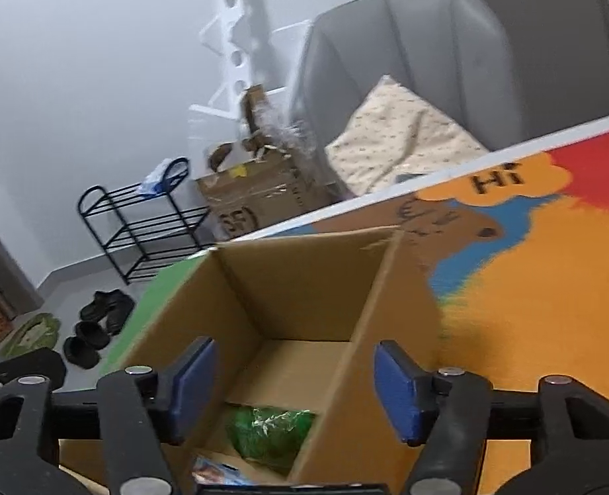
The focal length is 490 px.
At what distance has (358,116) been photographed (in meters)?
1.05

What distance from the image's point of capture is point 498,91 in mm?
914

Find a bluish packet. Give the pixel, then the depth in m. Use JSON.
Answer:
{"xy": [215, 472], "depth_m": 0.303}

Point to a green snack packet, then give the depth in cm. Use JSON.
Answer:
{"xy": [268, 432], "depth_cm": 30.0}

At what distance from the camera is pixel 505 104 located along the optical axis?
0.91 m

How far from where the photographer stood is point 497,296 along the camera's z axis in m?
0.36

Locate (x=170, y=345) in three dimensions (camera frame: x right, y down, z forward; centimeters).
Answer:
(-9.2, 6.8, 33.0)

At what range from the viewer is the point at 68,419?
3.34 inches

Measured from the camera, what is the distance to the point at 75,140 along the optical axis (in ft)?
7.35

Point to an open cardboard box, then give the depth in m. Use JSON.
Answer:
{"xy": [278, 283], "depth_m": 0.372}

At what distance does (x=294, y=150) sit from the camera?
71.30 inches

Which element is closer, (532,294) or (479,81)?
(532,294)

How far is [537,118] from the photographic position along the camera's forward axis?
188.1 cm

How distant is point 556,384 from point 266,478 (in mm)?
253

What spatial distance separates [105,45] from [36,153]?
0.76 metres

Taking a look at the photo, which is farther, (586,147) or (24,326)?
(24,326)

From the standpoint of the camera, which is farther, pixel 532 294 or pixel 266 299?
pixel 266 299

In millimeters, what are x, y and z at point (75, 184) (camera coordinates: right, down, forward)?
(-1199, -324, 2386)

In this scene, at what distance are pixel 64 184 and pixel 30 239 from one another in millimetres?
539

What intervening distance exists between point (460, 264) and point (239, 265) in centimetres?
18.7
